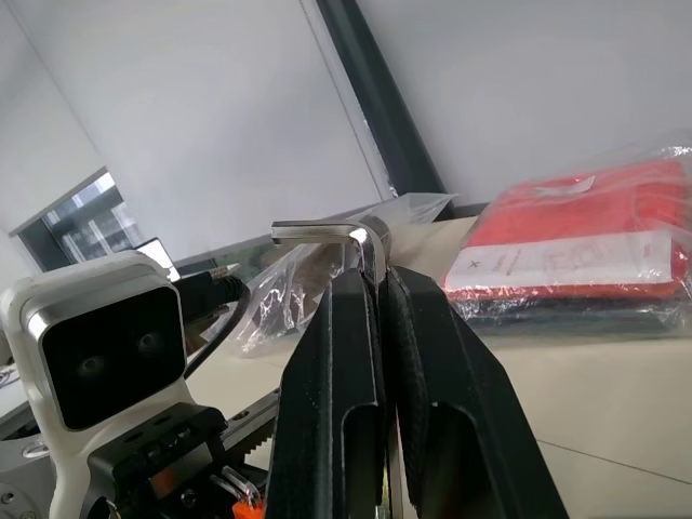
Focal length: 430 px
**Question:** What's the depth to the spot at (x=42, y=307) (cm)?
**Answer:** about 12.4 cm

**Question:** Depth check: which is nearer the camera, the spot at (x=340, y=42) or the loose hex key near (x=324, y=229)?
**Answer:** the loose hex key near (x=324, y=229)

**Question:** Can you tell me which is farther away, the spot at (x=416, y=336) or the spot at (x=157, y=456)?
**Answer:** the spot at (x=157, y=456)

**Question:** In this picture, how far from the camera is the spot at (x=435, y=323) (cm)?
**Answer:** about 7.0 cm

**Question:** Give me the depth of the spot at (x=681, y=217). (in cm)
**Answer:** about 30.8 cm

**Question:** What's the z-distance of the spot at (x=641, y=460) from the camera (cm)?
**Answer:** about 21.0 cm

